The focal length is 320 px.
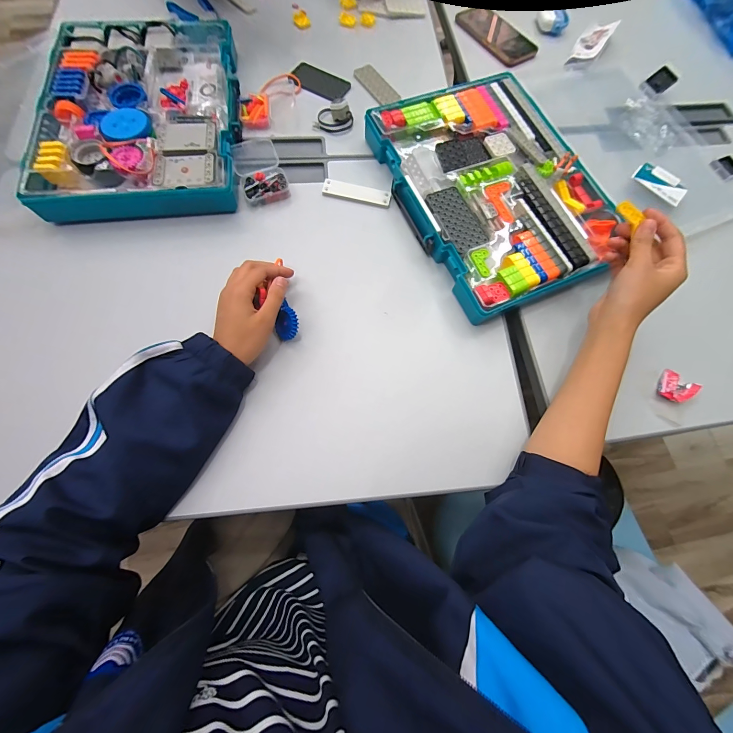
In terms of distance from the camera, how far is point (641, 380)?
0.430 metres

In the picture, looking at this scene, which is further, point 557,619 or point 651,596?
point 651,596

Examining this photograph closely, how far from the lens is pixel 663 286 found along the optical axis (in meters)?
0.336

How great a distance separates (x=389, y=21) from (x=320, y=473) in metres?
0.801

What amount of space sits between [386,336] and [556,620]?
31.8 centimetres

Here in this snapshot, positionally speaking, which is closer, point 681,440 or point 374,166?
point 374,166

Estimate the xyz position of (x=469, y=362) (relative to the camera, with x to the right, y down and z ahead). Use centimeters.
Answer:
(13.7, -0.7, 42.4)

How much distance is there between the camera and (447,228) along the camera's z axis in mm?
428

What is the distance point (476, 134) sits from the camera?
471 millimetres

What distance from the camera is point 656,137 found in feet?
1.687

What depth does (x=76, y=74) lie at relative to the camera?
471mm

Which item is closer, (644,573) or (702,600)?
(702,600)

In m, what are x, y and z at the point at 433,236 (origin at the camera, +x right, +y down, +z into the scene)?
(0.088, -0.173, 0.425)

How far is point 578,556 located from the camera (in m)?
0.268

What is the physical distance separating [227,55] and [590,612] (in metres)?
0.801

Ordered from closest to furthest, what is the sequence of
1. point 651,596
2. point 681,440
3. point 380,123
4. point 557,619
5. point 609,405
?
point 557,619, point 609,405, point 380,123, point 651,596, point 681,440

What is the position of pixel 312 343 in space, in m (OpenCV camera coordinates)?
(-0.070, -0.030, 0.414)

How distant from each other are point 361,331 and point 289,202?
22.3 cm

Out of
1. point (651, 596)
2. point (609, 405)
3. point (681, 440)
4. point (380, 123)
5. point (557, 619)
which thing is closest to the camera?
point (557, 619)

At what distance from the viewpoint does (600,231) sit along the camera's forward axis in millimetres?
431

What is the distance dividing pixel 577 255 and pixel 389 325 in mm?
262

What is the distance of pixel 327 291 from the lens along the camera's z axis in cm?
43.4

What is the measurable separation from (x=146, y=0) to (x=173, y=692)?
3.396 feet
